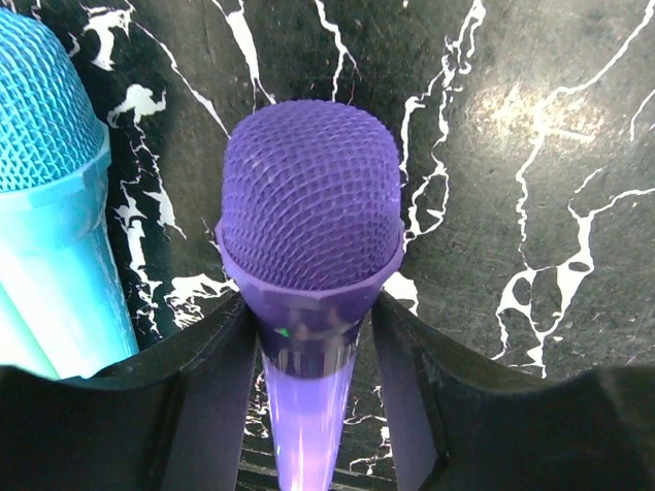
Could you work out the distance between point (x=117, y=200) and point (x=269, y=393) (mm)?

92 mm.

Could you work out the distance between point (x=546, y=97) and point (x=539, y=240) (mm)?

47 mm.

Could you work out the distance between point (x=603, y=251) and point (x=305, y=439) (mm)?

127 mm.

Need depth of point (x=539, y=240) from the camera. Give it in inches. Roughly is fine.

5 in.

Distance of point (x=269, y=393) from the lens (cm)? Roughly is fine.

15 cm.

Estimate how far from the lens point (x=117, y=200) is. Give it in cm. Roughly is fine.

15 cm.

